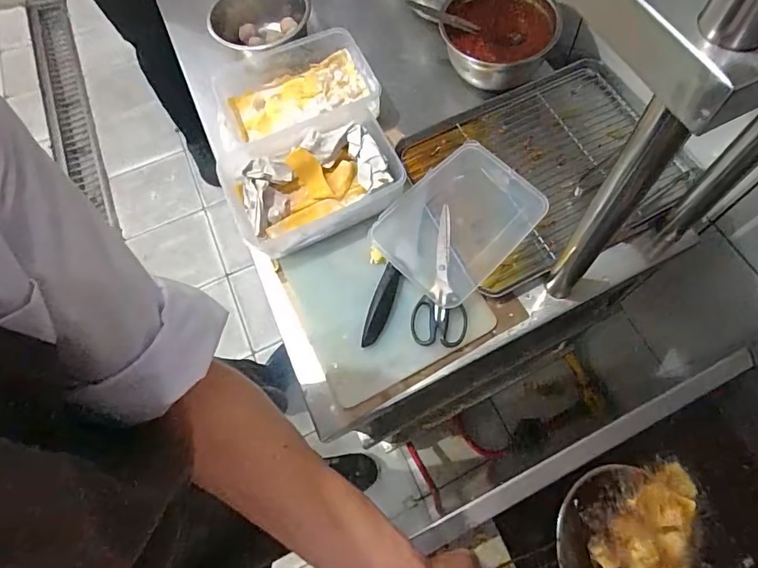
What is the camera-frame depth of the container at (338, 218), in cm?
68.3
